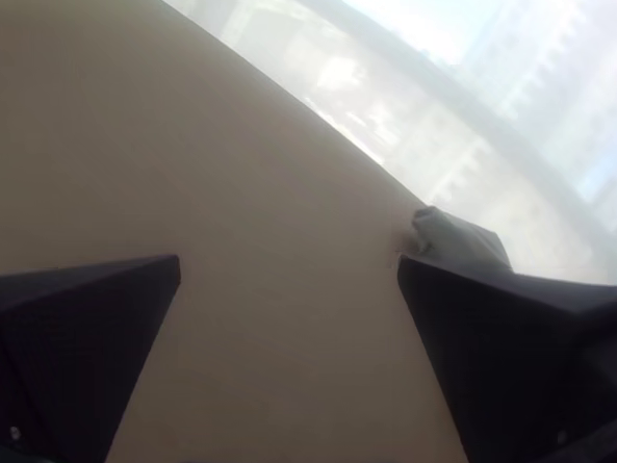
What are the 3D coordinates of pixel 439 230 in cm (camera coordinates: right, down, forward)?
(15.1, 0.2, 39.4)

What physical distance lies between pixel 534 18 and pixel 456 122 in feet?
0.943

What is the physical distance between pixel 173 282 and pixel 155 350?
89mm

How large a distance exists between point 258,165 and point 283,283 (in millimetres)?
138

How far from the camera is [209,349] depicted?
0.186 metres

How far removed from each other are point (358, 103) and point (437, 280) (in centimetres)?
72.8

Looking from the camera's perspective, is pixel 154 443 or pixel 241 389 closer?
pixel 154 443

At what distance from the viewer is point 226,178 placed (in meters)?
0.302

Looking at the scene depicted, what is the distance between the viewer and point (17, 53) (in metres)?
0.234

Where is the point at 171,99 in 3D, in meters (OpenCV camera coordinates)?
(-0.145, -0.136, 0.337)

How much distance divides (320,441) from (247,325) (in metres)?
0.084

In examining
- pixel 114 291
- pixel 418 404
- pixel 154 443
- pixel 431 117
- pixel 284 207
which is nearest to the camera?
pixel 114 291

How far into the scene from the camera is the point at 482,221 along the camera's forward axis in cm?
71.0

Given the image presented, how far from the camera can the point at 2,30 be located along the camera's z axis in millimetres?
237

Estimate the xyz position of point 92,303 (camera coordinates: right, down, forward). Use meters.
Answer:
(-0.043, 0.016, 0.062)

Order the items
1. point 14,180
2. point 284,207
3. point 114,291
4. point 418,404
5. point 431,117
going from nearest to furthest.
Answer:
point 114,291 < point 14,180 < point 418,404 < point 284,207 < point 431,117

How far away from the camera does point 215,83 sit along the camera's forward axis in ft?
1.388

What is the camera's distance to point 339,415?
0.653 feet

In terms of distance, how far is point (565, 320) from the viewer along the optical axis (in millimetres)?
46

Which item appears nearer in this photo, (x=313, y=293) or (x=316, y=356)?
(x=316, y=356)

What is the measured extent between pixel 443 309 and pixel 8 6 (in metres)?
0.549

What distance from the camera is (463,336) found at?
0.075m

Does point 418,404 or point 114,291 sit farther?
point 418,404
